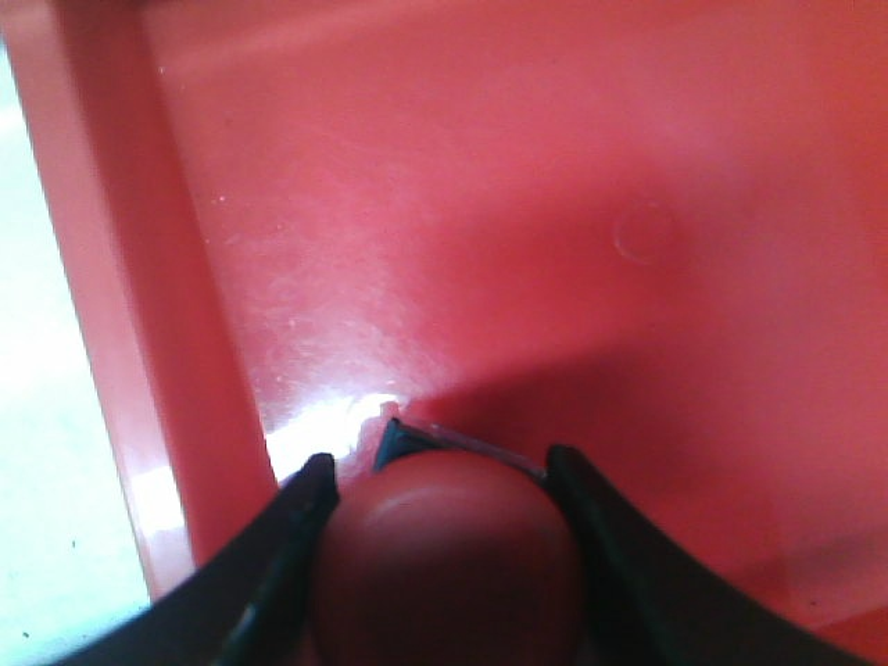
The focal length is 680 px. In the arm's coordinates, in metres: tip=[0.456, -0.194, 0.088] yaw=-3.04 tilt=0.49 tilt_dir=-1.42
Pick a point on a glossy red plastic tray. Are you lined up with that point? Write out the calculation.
Glossy red plastic tray: pixel (590, 225)
Spot straight below the gripper: (456, 504)
Offset right in the picture ≈ 0.037 m
Offset up in the picture ≈ 0.065 m
Picture right, in the arm's axes = (cos(yaw), sin(yaw)) = (cos(-3.04), sin(-3.04)) = (-0.995, -0.101)
Picture up, in the arm's axes = (-sin(yaw), cos(yaw)) = (0.101, -0.995)
Move = offset right × picture right + offset up × picture up = 0.037 × (-0.995, -0.101) + 0.065 × (0.101, -0.995) = (-0.030, -0.068) m
New position = tip + move = (0.456, -0.194) + (-0.030, -0.068) = (0.426, -0.262) m
Length of the move = √((-0.030)² + (-0.068)²) = 0.074 m
Lined up (within 0.02 m)? 0.074 ≥ 0.02, so no
